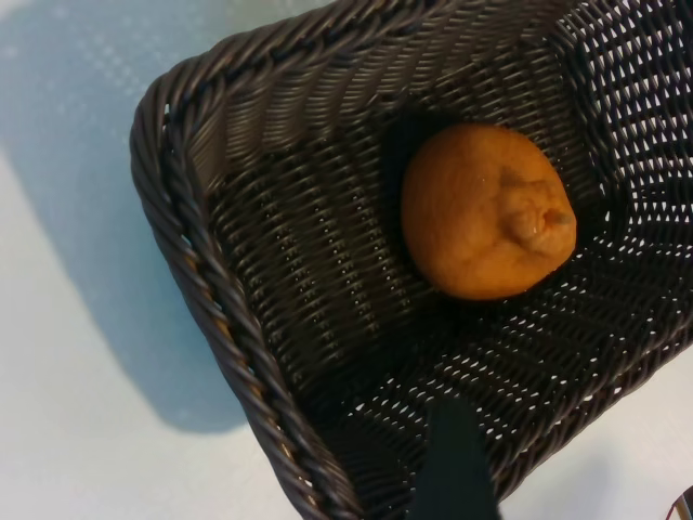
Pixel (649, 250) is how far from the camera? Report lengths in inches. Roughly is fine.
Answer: Around 14 in
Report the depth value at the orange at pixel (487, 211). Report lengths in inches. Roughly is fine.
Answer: Around 11 in
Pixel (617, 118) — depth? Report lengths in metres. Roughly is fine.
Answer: Around 0.37 m
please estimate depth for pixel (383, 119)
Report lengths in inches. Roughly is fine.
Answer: Around 12 in
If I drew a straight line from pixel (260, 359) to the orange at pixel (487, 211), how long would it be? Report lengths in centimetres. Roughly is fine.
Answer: Around 15 cm
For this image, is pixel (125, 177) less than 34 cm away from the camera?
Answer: Yes
